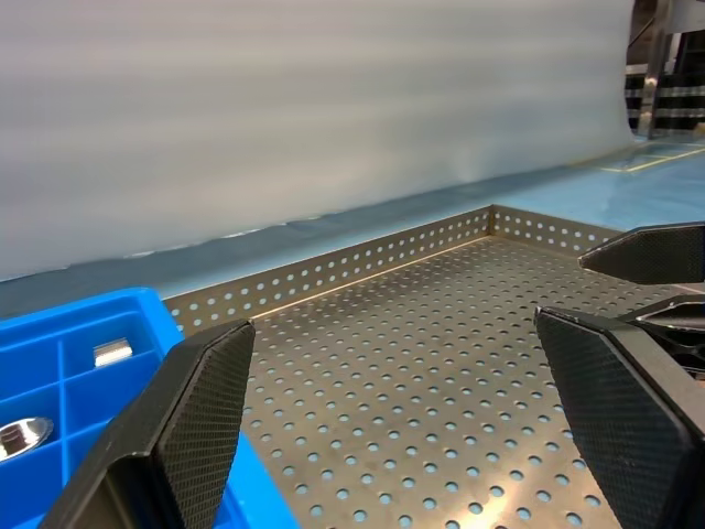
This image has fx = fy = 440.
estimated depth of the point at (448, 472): 0.235 m.
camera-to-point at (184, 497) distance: 0.064 m.
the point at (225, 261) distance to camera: 0.494 m.
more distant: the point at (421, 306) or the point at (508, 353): The point at (421, 306).
